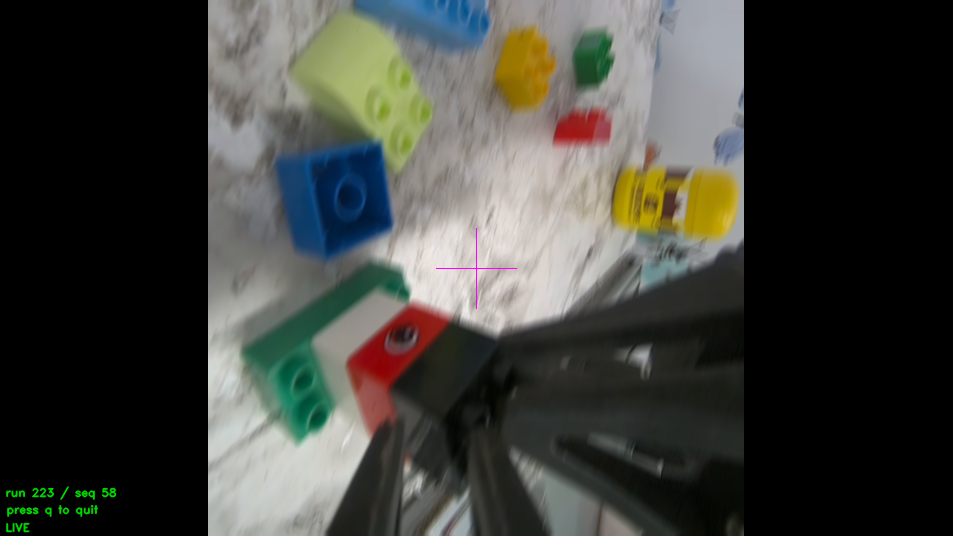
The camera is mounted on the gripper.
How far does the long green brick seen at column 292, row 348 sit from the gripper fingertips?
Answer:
The gap from the gripper tips to the long green brick seen at column 292, row 348 is around 6 cm.
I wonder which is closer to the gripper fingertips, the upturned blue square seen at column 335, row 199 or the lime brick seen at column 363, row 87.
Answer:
Of the upturned blue square seen at column 335, row 199 and the lime brick seen at column 363, row 87, the fingers are closer to the upturned blue square.
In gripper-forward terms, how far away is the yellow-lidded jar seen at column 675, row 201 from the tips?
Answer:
The axial distance from the jaws to the yellow-lidded jar seen at column 675, row 201 is 33 cm.
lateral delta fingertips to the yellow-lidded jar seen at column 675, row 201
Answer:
The side offset from the fingertips to the yellow-lidded jar seen at column 675, row 201 works out to 28 cm right.
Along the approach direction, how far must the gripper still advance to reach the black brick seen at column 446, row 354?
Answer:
The forward offset of the black brick seen at column 446, row 354 from the gripper's fingertips along the gripper's axis is 2 cm.
